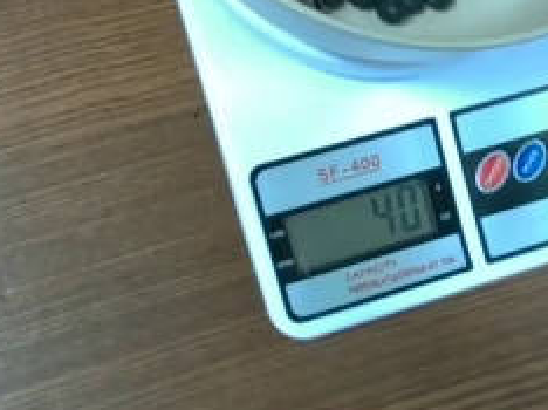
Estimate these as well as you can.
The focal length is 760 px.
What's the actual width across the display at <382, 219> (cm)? It's about 1.9 centimetres across.
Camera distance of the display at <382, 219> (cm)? I'd say 26.4 centimetres.
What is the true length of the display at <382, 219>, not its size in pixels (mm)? It measures roughly 51 millimetres.
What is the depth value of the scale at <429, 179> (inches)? It's roughly 10.5 inches from the lens.
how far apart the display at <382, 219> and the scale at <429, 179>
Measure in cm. About 2.2 centimetres, straight-line.
